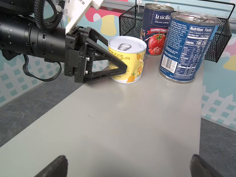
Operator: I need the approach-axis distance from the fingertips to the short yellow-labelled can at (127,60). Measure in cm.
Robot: ~16.3 centimetres
